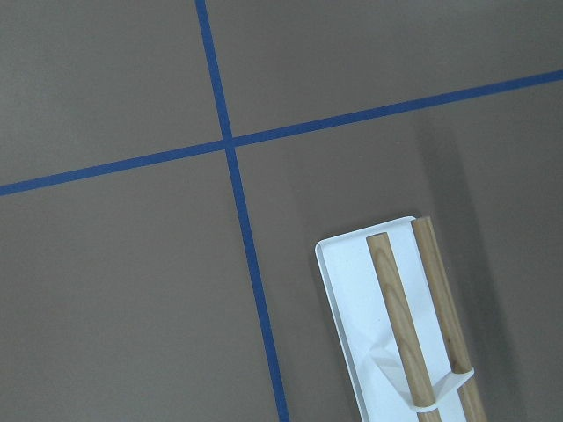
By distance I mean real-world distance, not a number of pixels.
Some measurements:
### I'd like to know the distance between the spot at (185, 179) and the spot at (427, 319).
roughly 27.8 centimeters

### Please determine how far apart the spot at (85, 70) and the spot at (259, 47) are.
roughly 17.9 centimeters

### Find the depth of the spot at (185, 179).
roughly 41.1 centimeters

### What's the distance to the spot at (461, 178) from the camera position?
roughly 41.0 centimeters

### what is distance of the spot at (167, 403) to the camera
roughly 40.1 centimeters

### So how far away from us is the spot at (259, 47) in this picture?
roughly 41.6 centimeters

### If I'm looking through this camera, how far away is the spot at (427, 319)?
roughly 40.2 centimeters

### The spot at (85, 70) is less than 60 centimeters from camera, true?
yes

